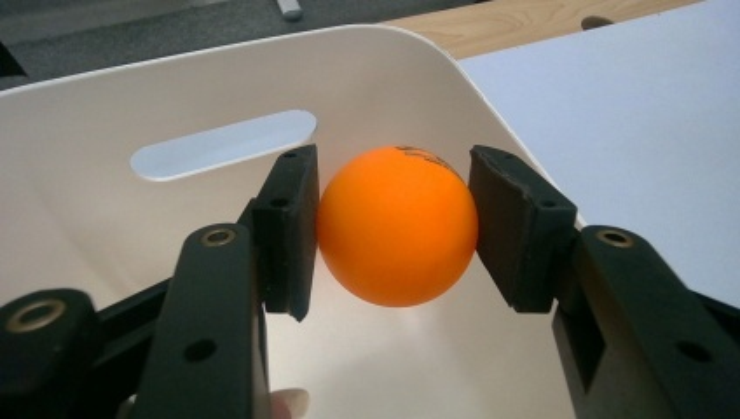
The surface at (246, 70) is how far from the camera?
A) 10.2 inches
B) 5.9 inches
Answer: B)
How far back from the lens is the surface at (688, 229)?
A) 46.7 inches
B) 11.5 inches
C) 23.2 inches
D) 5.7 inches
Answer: B)
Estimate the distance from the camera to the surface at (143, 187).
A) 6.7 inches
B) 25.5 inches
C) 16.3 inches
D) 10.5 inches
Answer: A)
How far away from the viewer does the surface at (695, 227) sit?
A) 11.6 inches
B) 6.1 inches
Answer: A)
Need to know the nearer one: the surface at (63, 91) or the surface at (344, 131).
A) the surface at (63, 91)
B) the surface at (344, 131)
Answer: A)
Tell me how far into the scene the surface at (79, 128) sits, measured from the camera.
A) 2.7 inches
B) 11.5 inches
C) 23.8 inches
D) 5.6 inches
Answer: D)
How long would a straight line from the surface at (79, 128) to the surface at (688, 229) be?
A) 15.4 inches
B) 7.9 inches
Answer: A)
